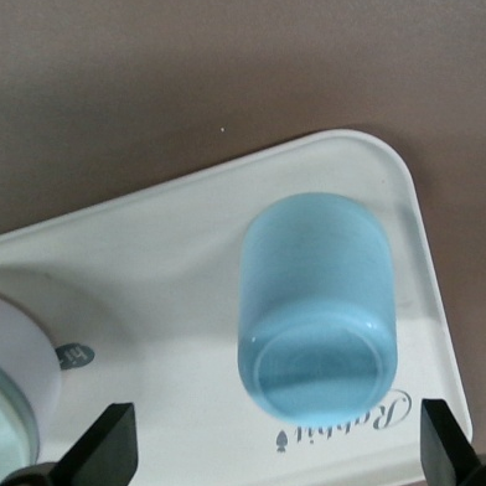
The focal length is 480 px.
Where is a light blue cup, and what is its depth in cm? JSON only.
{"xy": [316, 321], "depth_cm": 16.0}
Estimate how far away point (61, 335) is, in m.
0.257
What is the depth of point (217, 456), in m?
0.294
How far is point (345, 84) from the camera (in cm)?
21.2
